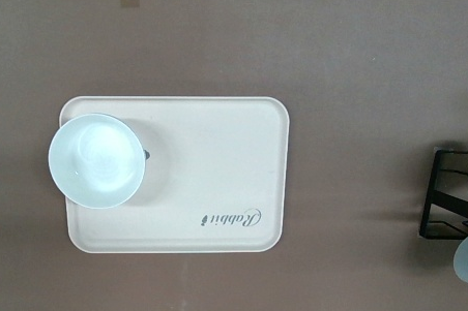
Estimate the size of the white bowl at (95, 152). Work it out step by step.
Physical size: about 11.9 cm
Edges: (49, 161), (144, 161)
Size in pixels = 144 - 49 = 95 px
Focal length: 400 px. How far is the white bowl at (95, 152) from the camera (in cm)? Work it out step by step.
Distance from the camera = focal length * physical size / size in pixels = 400 * 11.9 / 95 = 50.1 cm
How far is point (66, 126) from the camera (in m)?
0.489
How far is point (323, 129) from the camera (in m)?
0.552
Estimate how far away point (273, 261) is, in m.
0.605
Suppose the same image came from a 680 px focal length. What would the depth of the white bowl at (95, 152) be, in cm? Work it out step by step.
Distance from the camera = focal length * physical size / size in pixels = 680 * 11.9 / 95 = 85.2 cm
